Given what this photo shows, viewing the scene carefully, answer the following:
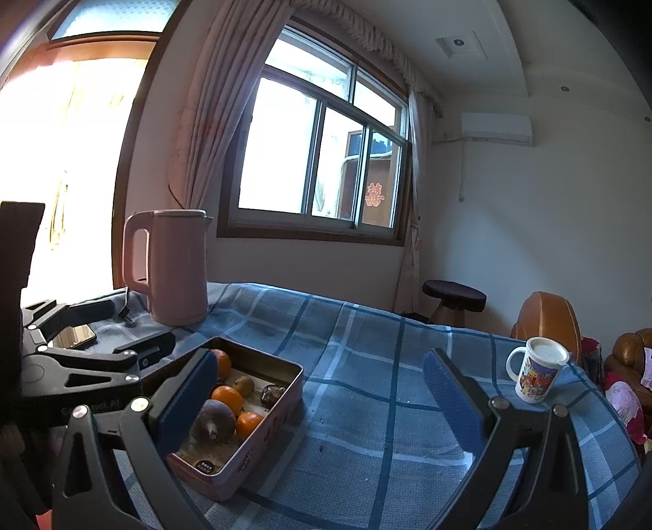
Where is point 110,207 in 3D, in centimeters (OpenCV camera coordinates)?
(-94.0, -32.5, 80.4)

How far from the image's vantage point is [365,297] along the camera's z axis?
2.223m

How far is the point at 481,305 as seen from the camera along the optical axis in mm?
1769

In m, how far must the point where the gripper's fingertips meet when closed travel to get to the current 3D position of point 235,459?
0.133

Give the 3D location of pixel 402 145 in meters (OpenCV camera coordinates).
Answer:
(0.841, -1.328, 2.135)

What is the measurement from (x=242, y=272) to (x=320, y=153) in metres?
0.973

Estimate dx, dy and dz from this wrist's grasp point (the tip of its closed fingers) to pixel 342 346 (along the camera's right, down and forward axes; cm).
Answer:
(4.2, 8.7, 31.3)

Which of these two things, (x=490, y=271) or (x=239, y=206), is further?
(x=490, y=271)

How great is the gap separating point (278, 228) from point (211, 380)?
4.598 feet

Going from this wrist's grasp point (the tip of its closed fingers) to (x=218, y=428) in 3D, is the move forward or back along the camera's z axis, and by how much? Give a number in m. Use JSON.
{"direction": "forward", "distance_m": 0.063}

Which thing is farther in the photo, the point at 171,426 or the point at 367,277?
the point at 367,277

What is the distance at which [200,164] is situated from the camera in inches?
36.56

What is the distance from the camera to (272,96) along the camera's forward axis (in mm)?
1216

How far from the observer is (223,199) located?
115.9 cm

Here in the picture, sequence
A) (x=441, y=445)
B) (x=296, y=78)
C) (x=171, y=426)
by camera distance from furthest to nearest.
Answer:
(x=296, y=78) > (x=441, y=445) > (x=171, y=426)

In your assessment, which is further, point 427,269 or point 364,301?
point 427,269

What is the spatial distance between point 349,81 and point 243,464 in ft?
7.346

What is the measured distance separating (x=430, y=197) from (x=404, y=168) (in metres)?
0.505

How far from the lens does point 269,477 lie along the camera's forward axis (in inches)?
7.06

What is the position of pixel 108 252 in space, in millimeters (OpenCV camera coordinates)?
(-976, -125, 854)

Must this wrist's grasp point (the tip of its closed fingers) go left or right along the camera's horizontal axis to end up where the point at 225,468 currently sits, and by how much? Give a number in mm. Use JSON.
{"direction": "left", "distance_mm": 73}

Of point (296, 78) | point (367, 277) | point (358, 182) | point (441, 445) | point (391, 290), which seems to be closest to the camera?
point (441, 445)

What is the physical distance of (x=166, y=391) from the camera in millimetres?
74

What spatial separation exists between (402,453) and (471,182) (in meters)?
2.675

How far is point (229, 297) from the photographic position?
0.557 meters

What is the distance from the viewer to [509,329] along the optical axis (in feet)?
6.232

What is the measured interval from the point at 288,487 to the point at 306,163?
5.556ft
